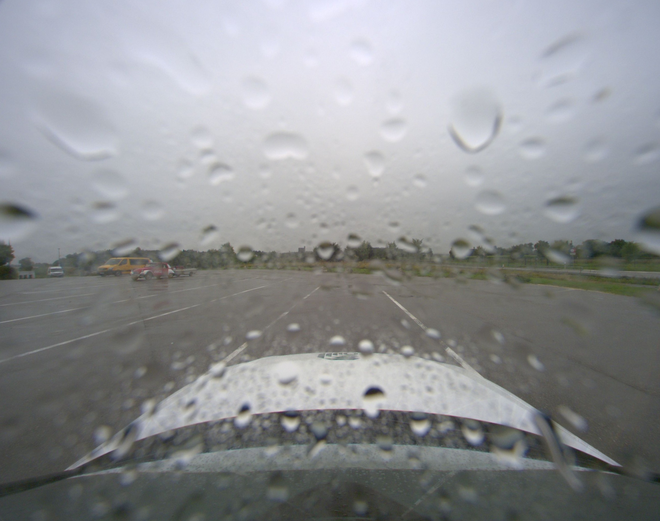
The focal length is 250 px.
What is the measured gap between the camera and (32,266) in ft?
227

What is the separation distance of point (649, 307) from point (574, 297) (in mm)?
1814

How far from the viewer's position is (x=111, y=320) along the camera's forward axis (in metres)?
6.56

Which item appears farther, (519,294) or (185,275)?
(185,275)

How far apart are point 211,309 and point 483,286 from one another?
12597 mm

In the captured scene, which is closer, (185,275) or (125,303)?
(125,303)

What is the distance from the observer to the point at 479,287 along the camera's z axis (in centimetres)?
1273

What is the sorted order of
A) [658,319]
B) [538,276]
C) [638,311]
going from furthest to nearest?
[538,276], [638,311], [658,319]

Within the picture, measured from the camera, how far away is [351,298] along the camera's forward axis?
33.2 ft

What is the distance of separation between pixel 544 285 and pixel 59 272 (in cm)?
8329

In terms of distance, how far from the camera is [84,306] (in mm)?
8758

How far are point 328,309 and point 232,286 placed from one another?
9.76 meters

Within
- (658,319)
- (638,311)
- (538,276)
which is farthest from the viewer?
(538,276)

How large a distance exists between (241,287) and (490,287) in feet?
44.2

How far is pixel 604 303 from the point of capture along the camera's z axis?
296 inches

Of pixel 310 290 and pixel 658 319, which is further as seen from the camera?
pixel 310 290

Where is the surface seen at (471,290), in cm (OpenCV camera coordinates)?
(643, 146, 1163)

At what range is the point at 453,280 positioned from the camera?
53.8 feet

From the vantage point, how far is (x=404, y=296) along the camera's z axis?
10477 millimetres

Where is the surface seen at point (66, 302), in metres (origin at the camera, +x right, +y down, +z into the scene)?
(-10.31, 1.63, 9.48)

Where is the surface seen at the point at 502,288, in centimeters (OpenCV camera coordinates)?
(800, 139, 1176)

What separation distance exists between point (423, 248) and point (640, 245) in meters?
55.0

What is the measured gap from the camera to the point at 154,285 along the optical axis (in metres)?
21.4
